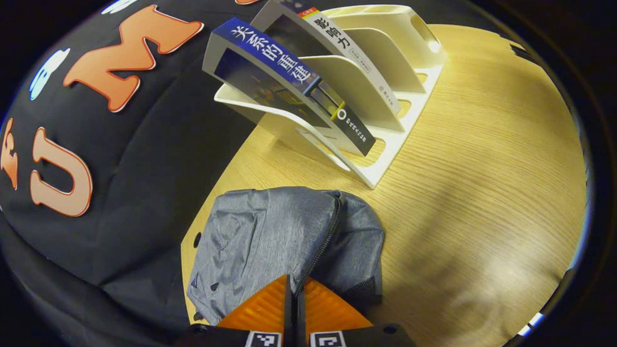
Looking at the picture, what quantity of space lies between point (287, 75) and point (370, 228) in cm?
18.5

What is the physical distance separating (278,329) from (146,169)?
0.63 meters

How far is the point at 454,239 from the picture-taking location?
0.14m

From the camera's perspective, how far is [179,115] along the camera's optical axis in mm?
475

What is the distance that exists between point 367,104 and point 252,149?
0.41 meters

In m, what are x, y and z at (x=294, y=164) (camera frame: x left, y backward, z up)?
(0.028, -0.389, 0.020)

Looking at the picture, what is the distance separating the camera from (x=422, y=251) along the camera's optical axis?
0.16 metres

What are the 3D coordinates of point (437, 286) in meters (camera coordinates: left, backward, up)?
(-0.126, -0.128, -0.112)

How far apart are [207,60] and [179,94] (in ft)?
1.18

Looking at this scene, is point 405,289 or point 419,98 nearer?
point 405,289

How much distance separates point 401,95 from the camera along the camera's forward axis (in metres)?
0.28

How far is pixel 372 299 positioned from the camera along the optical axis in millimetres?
147

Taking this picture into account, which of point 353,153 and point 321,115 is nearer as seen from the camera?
point 321,115

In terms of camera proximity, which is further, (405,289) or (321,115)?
(321,115)

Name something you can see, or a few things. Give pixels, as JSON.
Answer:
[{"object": "schoolbag", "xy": [284, 242]}]

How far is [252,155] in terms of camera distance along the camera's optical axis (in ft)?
1.77

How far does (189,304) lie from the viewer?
33.7 cm

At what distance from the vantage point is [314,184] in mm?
320
